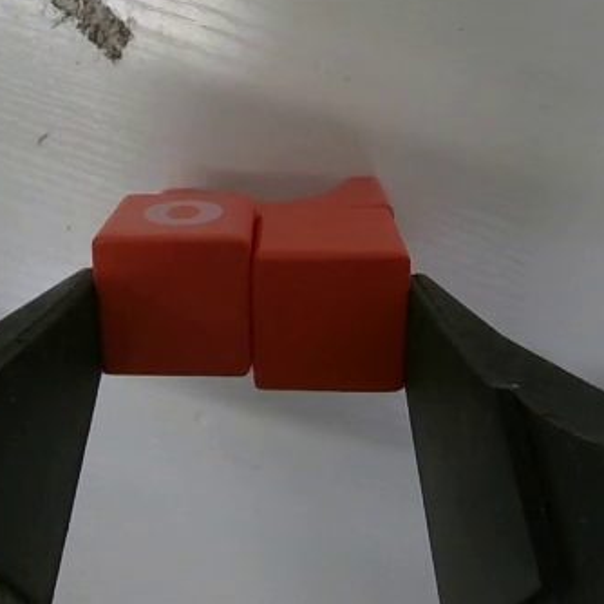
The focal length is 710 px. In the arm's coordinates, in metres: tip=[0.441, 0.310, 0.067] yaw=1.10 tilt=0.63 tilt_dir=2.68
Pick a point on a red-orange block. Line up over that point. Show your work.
Red-orange block: pixel (174, 250)
Where the gripper would land: (252, 290)
Offset right in the picture ≈ -0.014 m
Offset up in the picture ≈ 0.013 m
Picture right, in the arm's axes = (cos(yaw), sin(yaw)) = (cos(1.10), sin(1.10)) = (0.454, 0.891)
Picture up, in the arm's axes = (-sin(yaw), cos(yaw)) = (-0.891, 0.454)
Move = offset right * picture right + offset up * picture up = -0.014 * (0.454, 0.891) + 0.013 * (-0.891, 0.454) = (-0.018, -0.007) m
Goal = tip + move = (0.441, 0.310) + (-0.018, -0.007) = (0.423, 0.303) m
Length of the move = sqrt((-0.018)^2 + (-0.007)^2) = 0.019 m
Lined up already (within 0.02 m)? 0.019 < 0.02, so yes
